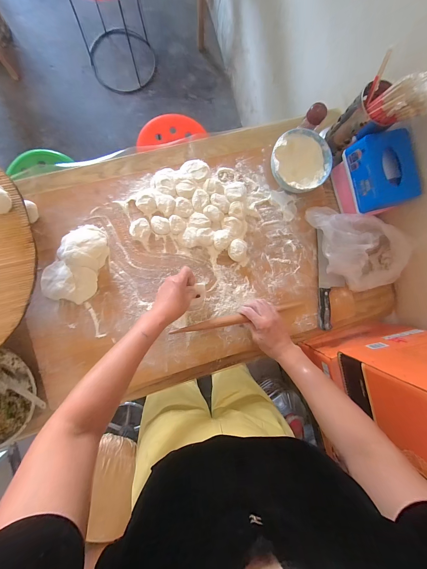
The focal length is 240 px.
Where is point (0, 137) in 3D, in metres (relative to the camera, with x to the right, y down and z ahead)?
(-1.135, -0.784, 1.288)

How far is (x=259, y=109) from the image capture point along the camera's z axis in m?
1.15

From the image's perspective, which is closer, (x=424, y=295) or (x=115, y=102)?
(x=424, y=295)

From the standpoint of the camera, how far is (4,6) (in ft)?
3.94

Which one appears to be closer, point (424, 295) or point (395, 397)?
point (395, 397)

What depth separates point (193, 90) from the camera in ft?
4.73

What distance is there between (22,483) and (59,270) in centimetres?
43.0

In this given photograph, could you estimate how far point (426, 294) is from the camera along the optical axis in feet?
2.01

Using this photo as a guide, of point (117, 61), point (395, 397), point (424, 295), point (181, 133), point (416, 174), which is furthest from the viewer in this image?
point (117, 61)

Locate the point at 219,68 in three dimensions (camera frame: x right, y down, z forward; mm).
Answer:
(34, -1247, 1398)

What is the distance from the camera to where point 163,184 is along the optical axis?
587mm

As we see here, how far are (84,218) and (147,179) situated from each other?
177 mm

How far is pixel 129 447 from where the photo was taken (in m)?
0.80

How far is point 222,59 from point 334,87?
97.6 cm

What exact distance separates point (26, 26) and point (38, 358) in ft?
5.69

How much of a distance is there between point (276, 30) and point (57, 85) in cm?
115.3

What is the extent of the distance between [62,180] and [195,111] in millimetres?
1185

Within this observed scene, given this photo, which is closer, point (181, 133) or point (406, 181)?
point (406, 181)

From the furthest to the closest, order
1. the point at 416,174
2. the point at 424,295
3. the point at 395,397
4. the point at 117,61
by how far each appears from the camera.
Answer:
the point at 117,61
the point at 424,295
the point at 416,174
the point at 395,397

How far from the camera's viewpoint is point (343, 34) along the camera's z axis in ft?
2.13

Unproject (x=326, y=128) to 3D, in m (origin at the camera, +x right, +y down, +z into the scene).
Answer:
(0.311, -0.432, 0.668)

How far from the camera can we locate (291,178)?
611mm

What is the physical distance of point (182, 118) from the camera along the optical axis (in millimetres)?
921
